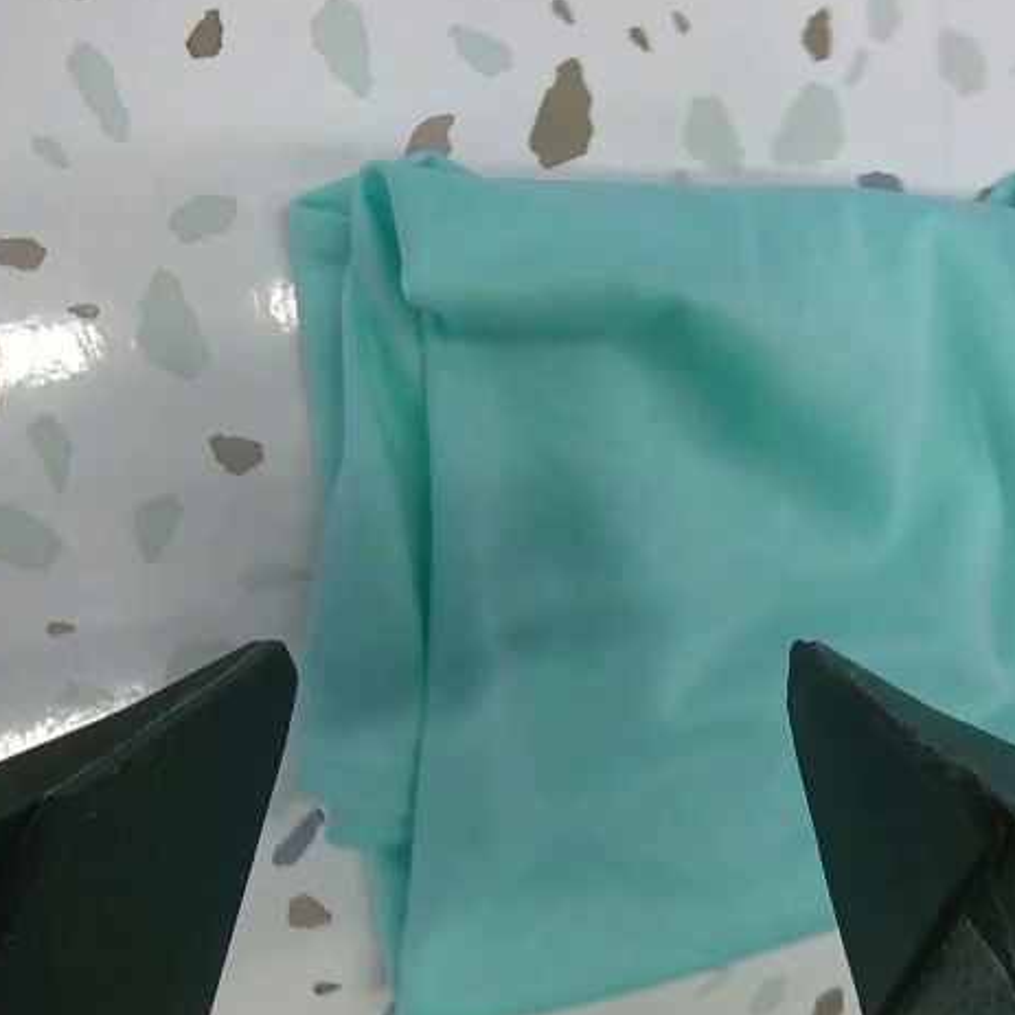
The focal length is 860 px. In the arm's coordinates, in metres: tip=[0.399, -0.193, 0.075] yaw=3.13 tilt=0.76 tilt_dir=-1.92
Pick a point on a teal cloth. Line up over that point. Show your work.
Teal cloth: pixel (649, 435)
Where the gripper would land: (483, 601)
Gap right in the image: about 0.038 m
Gap up in the image: about 0.037 m
Image right, in the arm's axes = (cos(yaw), sin(yaw)) = (cos(3.13), sin(3.13)) = (-1.000, 0.012)
Image up, in the arm's axes = (-sin(yaw), cos(yaw)) = (-0.012, -1.000)
Move = gap right * image right + gap up * image up = 0.038 * (-1.000, 0.012) + 0.037 * (-0.012, -1.000) = (-0.038, -0.037) m
Target = tip + move = (0.399, -0.193) + (-0.038, -0.037) = (0.361, -0.230) m
Distance to move = sqrt((-0.038)^2 + (-0.037)^2) = 0.053 m
Lined up to begin with (within 0.02 m)? 0.053 >= 0.02, so no
